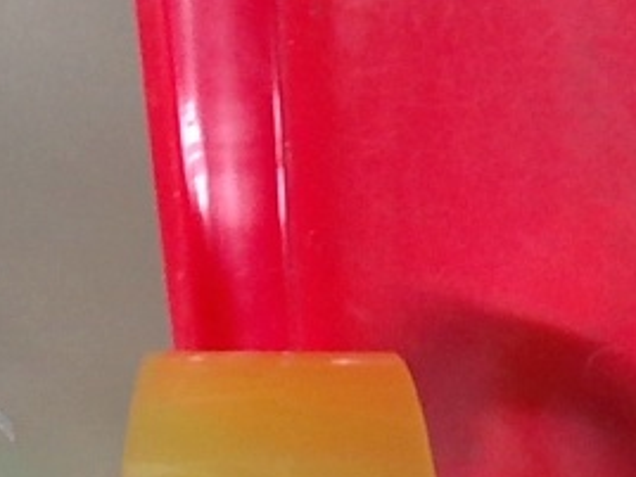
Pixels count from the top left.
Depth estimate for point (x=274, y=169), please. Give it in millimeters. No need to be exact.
The distance between the camera and point (x=274, y=169) comes out to 261 mm.
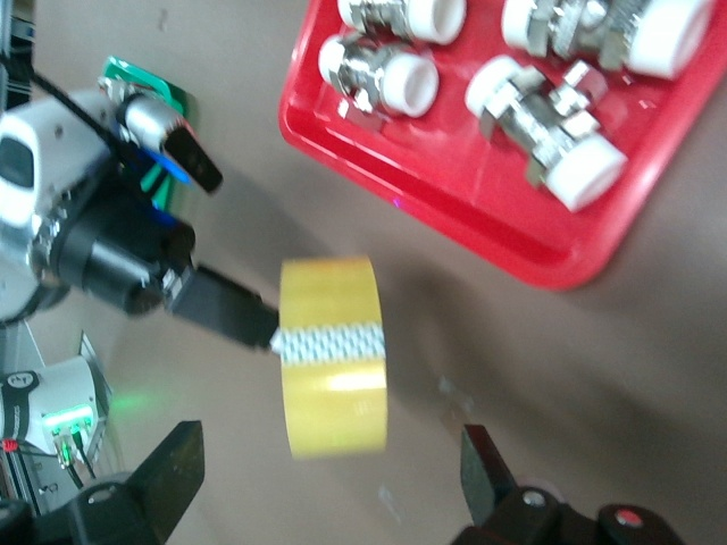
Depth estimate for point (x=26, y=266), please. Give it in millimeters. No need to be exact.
The distance between the camera and point (x=26, y=266) comes out to 264 mm.
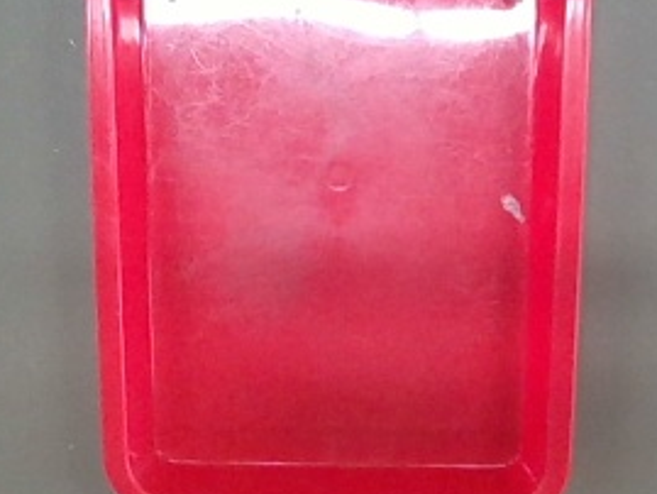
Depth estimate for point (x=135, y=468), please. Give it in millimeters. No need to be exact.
The distance between the camera and point (x=135, y=468) comes out to 541 mm.
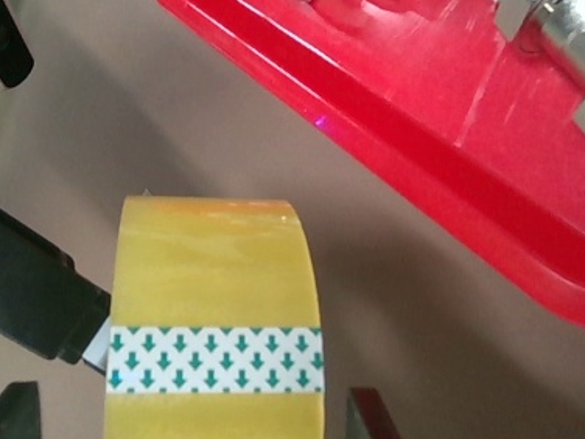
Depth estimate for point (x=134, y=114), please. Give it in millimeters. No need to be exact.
The distance between the camera and point (x=134, y=114) comes out to 409 mm.
